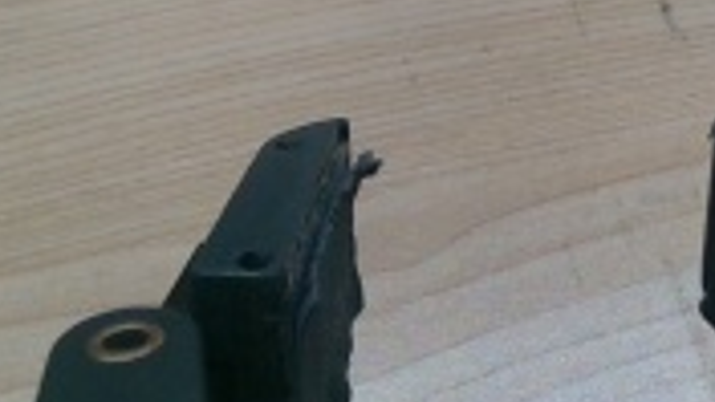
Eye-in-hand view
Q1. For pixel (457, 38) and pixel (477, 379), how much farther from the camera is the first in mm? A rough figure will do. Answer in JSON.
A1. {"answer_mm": 37}

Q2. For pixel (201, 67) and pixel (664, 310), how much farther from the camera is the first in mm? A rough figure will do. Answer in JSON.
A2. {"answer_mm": 42}

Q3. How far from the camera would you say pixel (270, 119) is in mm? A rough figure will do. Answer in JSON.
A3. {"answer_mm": 205}

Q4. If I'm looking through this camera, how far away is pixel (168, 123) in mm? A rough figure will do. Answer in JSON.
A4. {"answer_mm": 208}

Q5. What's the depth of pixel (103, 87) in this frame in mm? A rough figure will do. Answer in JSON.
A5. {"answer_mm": 215}

